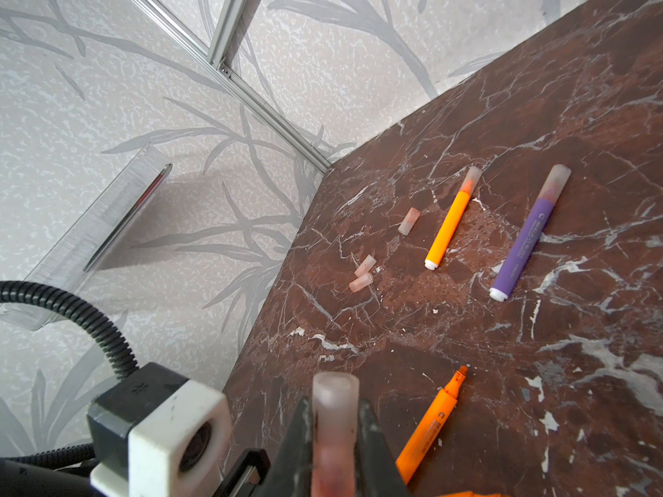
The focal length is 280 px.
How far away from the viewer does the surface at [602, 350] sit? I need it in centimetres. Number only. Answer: 18.8
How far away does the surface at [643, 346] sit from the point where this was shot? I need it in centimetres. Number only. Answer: 17.5
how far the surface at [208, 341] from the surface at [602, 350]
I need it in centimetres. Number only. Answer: 69.8
